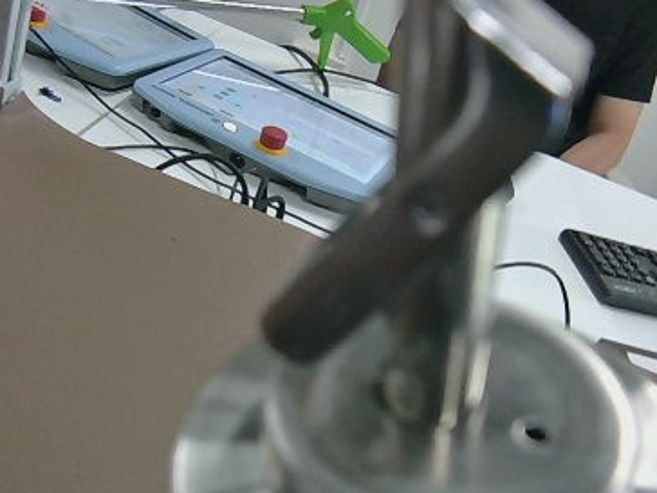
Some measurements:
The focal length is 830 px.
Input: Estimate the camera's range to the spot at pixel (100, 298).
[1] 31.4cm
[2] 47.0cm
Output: 2
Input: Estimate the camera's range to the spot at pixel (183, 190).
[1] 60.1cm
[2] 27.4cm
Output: 1
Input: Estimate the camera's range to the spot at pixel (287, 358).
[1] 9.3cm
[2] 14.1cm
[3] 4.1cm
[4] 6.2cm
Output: 2
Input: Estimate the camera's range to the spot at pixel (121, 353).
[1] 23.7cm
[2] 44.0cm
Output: 2
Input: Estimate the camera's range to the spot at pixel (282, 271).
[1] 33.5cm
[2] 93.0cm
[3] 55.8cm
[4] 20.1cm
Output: 3
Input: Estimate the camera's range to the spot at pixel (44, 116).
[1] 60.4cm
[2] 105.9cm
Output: 1
